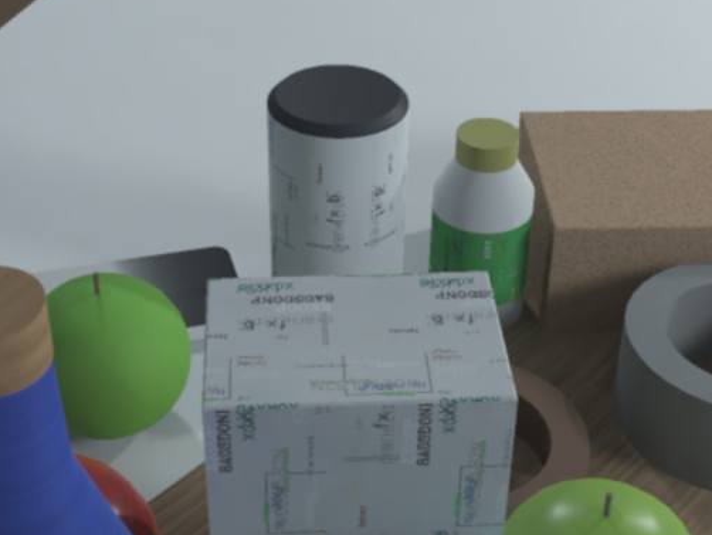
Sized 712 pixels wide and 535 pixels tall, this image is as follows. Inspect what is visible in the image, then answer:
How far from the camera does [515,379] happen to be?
62.8 centimetres

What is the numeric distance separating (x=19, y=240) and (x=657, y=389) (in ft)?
1.168

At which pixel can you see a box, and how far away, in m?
(352, 427), 0.422 m

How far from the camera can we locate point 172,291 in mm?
706

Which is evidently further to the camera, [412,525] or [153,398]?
[153,398]

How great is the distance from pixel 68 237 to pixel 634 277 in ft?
0.997

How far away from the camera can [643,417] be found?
61.4cm

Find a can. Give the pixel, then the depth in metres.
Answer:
[336,172], 0.627 metres

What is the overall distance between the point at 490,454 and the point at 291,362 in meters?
0.068

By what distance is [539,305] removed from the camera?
703 millimetres

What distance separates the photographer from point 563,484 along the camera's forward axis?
1.685ft

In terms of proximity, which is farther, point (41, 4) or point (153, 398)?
point (41, 4)

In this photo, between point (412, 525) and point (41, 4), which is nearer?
point (412, 525)

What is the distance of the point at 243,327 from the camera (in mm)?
446

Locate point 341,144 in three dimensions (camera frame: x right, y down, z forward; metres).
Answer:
(-0.007, -0.055, 0.618)

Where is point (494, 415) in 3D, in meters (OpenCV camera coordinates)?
(0.042, 0.045, 0.423)

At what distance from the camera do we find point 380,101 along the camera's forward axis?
0.635 m

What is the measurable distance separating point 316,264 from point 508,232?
93mm

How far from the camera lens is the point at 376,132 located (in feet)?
2.037
